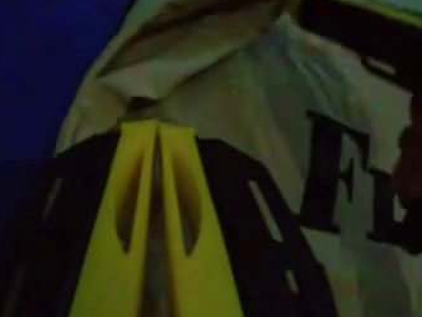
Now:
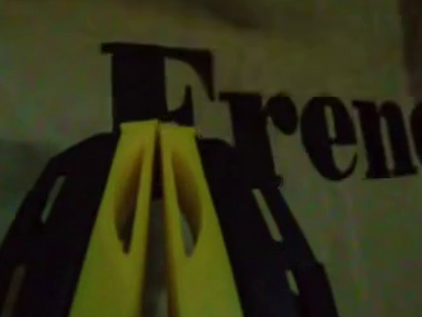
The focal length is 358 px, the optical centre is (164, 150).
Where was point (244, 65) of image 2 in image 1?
[388, 153]
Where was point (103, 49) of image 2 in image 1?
[308, 115]
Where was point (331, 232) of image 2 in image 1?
[419, 289]
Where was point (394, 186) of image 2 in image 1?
out of view
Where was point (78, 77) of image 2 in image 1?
[291, 130]
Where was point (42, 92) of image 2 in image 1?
[268, 133]
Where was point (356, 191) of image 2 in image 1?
out of view
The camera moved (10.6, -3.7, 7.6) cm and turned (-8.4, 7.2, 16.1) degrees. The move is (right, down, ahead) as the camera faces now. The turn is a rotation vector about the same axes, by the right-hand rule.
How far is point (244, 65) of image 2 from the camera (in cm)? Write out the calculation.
Same point in image 1: (388, 153)
Lens distortion: too large to triangulate
Estimated depth ~ 25.1 cm
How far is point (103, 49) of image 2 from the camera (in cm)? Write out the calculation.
Same point in image 1: (308, 115)
Lens distortion: too large to triangulate
Estimated depth ~ 21.8 cm
